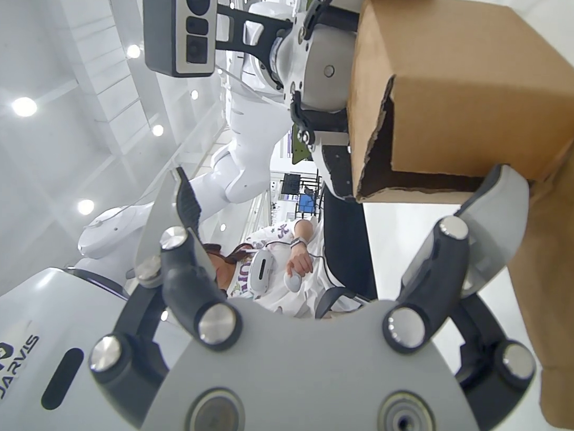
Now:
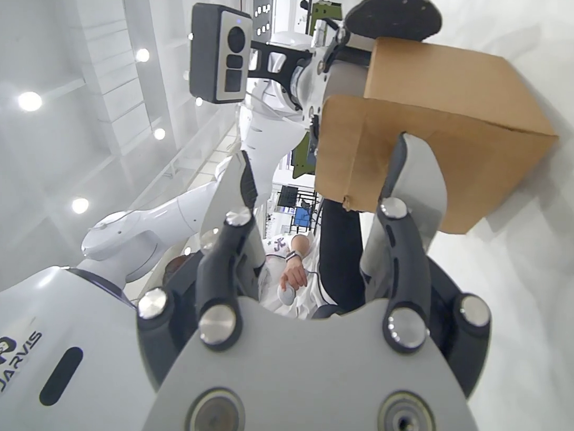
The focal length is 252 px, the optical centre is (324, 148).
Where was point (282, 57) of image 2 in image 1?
[259, 27]
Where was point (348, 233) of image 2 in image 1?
[351, 218]
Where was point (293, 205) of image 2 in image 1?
[297, 192]
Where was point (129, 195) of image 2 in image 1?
[134, 193]
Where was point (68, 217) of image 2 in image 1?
[75, 219]
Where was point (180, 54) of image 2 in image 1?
hidden
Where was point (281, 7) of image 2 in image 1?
out of view
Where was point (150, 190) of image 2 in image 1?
[154, 187]
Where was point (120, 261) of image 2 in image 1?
[118, 258]
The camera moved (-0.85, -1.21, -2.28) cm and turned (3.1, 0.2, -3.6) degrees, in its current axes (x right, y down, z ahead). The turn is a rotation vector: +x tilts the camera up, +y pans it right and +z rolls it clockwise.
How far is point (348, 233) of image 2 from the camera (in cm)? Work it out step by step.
Match in image 1: (351, 218)
Lens distortion: small
With the camera's turn undone = (351, 218) rotated by (-3.1, -0.2, 3.6) degrees = (346, 234)
Disparity in x = 346 − 348 = -2 px, too small to triangulate
Estimated depth ≈ 74.1 cm
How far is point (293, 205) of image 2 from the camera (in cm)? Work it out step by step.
Match in image 1: (297, 192)
Lens distortion: small
With the camera's turn undone = (297, 192) rotated by (-3.1, -0.2, 3.6) degrees = (293, 204)
Disparity in y = 204 − 205 = -1 px, too small to triangulate
Estimated depth ≈ 505.6 cm
